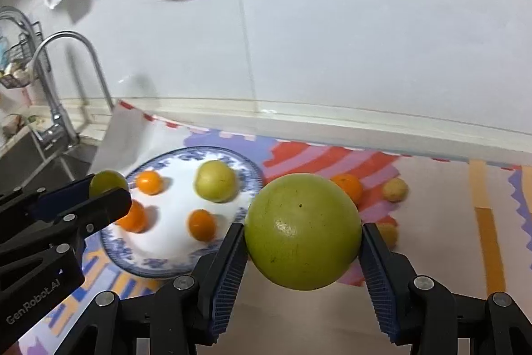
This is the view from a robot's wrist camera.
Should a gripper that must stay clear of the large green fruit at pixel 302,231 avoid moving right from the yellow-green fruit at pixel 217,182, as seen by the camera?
yes
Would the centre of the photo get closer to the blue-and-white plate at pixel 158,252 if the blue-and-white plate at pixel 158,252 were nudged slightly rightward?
yes
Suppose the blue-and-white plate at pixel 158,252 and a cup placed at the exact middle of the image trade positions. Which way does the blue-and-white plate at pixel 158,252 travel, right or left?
right
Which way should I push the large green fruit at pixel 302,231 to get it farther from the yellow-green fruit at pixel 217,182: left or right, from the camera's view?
right
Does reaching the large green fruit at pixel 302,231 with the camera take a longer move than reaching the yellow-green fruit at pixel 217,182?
no
